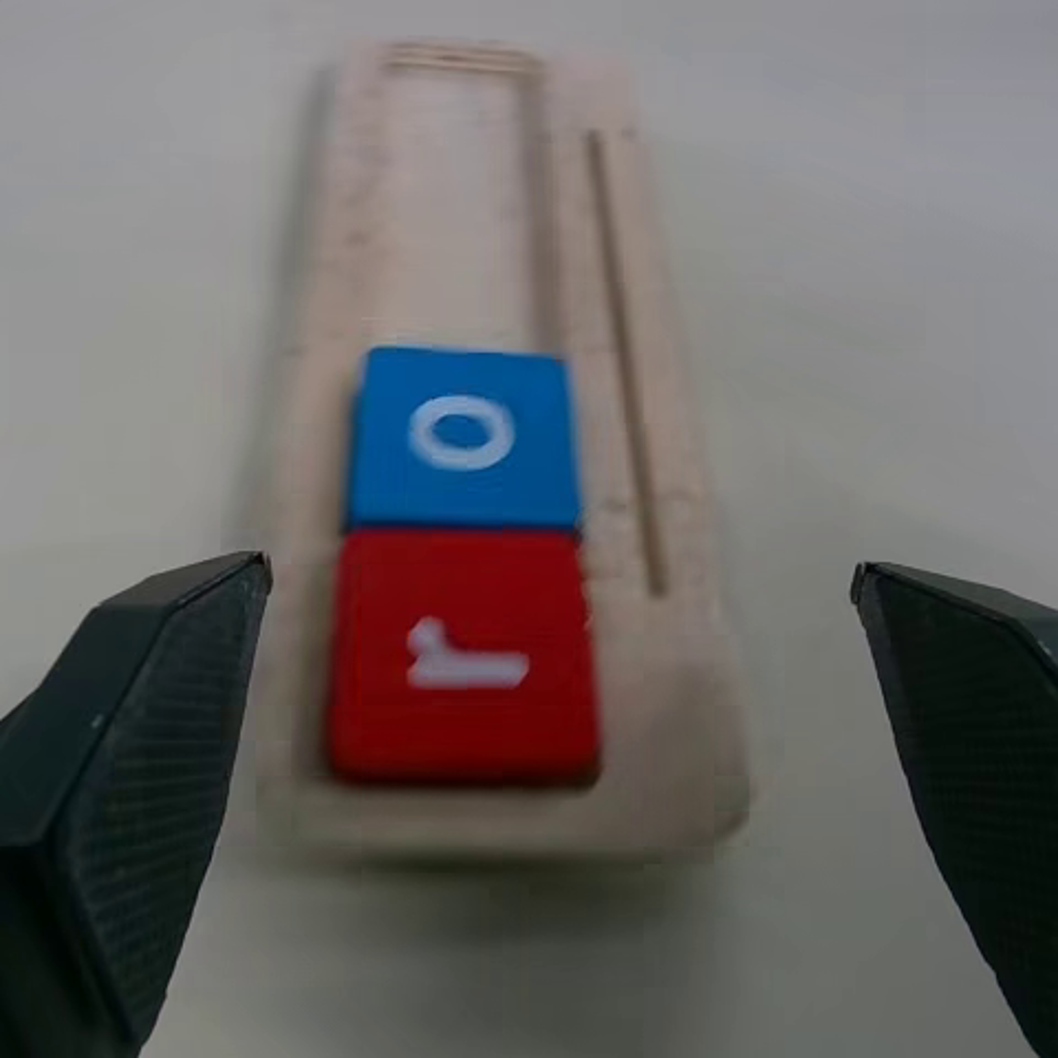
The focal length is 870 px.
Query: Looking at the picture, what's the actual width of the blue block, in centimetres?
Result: 3.0 cm
